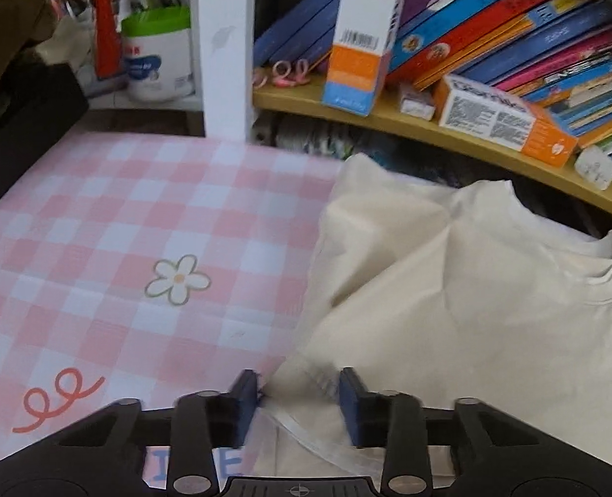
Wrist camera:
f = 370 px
Are the camera and the spot at pixel <148, 431> separated by more than 40 millimetres? (yes/no) -> yes
Depth reading at the spot at pixel <547, 245>? -> roughly 272 millimetres
What's the depth of the spot at pixel <484, 317> in this frame? -> roughly 212 millimetres
how far between the spot at pixel <341, 271> and the spot at pixel <484, 317> -> roughly 103 millimetres
Measure the spot at pixel <547, 245> to the spot at pixel <148, 431>, straight line. -> roughly 322 millimetres
farther from camera: the spot at pixel <602, 248> than the spot at pixel <229, 5>? (yes/no) -> yes
